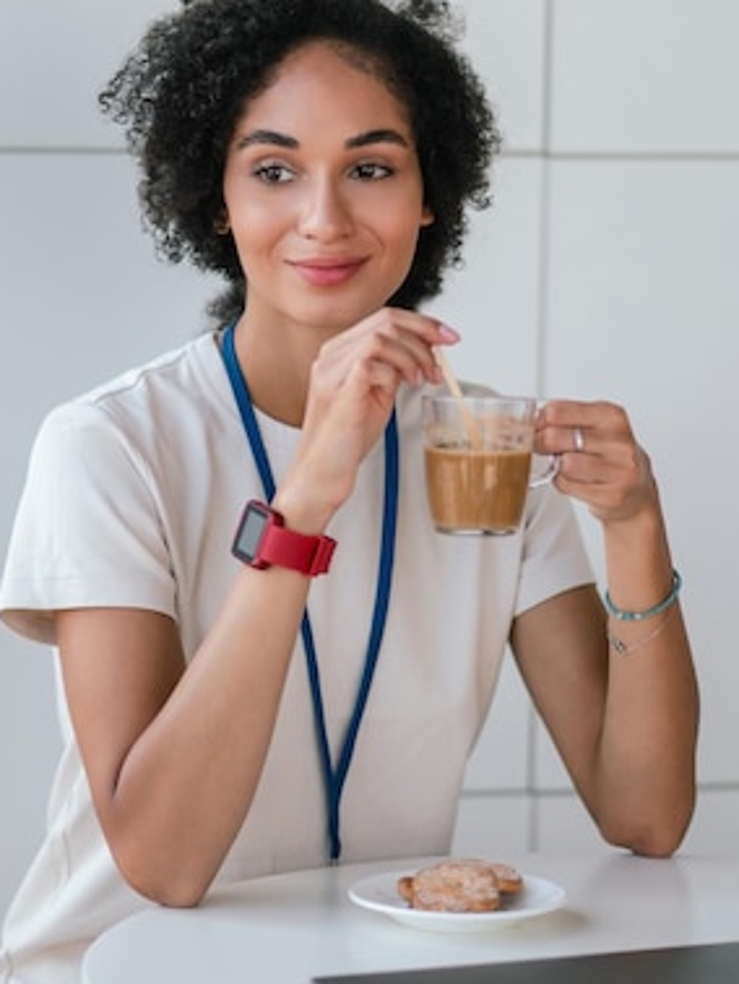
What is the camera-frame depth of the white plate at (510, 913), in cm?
174.3
